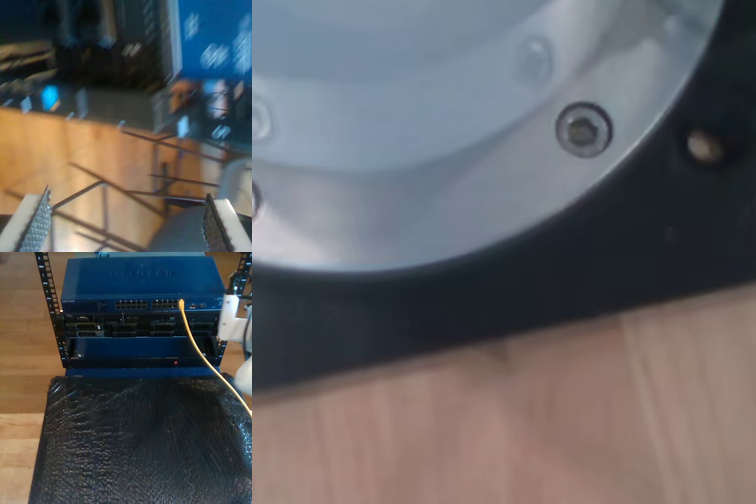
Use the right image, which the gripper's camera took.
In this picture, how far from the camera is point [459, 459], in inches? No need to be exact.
7
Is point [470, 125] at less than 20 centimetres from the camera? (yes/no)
Yes.
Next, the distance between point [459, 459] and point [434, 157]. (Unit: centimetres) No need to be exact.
6
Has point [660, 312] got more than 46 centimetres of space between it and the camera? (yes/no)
No.
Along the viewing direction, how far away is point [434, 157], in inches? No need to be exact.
5
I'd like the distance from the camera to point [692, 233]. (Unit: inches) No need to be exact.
7
